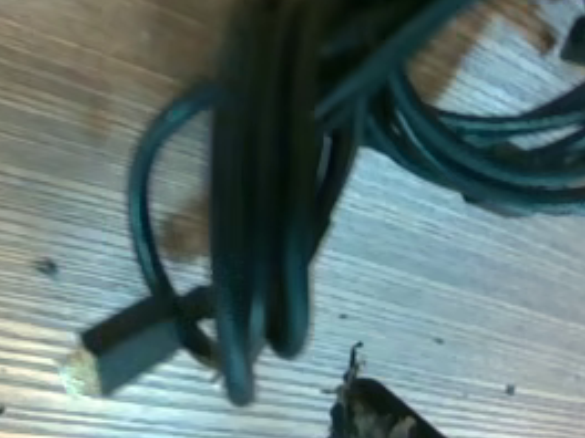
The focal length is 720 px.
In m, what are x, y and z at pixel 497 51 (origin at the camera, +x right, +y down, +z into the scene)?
(0.056, -0.047, 0.209)

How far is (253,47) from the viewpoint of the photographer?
0.16m

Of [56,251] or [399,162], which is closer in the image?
[56,251]

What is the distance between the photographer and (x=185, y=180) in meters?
0.19

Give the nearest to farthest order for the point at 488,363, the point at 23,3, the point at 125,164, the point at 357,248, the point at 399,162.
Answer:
the point at 23,3 → the point at 125,164 → the point at 399,162 → the point at 357,248 → the point at 488,363

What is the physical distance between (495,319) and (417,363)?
3.3 cm

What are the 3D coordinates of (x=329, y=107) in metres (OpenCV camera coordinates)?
(0.008, -0.026, 0.169)

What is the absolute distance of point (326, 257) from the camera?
0.739 feet

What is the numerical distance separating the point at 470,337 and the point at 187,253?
5.01 inches

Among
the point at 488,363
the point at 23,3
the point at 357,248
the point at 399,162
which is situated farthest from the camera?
the point at 488,363

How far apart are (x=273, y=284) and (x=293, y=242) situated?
0.42 inches

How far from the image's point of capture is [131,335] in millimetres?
197

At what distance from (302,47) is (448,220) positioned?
103 millimetres

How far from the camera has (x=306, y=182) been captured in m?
0.16

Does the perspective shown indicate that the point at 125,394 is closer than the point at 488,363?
Yes

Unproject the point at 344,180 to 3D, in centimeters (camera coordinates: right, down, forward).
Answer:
(1.3, -1.0, 19.4)

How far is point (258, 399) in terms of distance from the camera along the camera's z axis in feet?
0.82

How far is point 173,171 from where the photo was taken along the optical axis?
0.18m

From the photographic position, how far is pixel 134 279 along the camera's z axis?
0.649 ft

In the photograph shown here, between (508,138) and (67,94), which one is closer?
(67,94)

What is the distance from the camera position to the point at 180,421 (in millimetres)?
239

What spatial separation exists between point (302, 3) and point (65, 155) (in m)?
0.07

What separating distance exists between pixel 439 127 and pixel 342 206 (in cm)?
3.6
